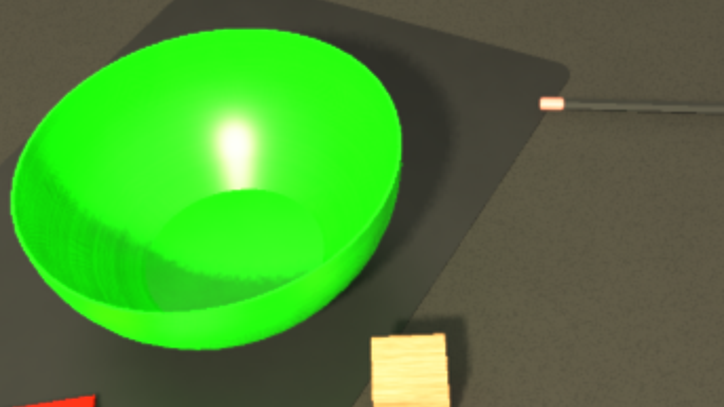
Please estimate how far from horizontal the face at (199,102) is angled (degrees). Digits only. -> 62
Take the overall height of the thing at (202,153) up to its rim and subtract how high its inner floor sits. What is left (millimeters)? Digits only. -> 90
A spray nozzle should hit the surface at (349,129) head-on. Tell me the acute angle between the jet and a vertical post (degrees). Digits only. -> 61
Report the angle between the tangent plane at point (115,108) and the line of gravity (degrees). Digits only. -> 16
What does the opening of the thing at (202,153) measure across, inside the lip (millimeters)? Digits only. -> 215
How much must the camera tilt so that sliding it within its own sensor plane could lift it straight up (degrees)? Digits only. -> 48
